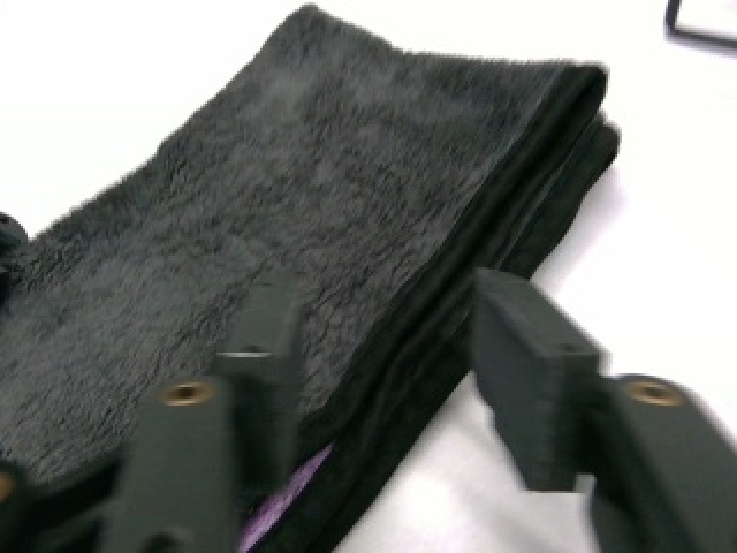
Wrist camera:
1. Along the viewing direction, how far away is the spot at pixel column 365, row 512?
~12.5 cm
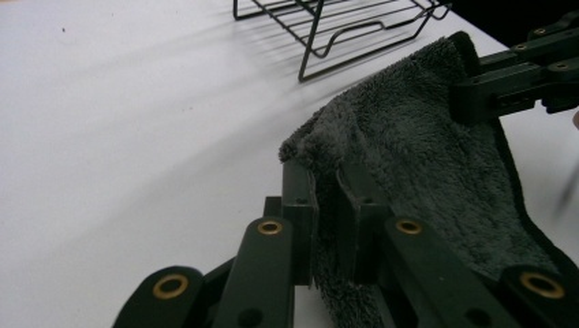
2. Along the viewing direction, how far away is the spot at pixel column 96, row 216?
~16.2 cm
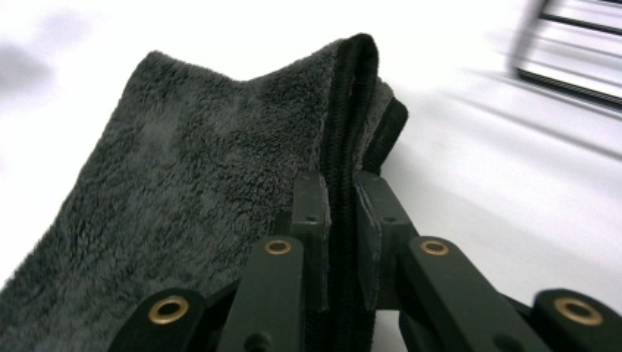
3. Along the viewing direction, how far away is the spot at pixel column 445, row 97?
~16.2 cm
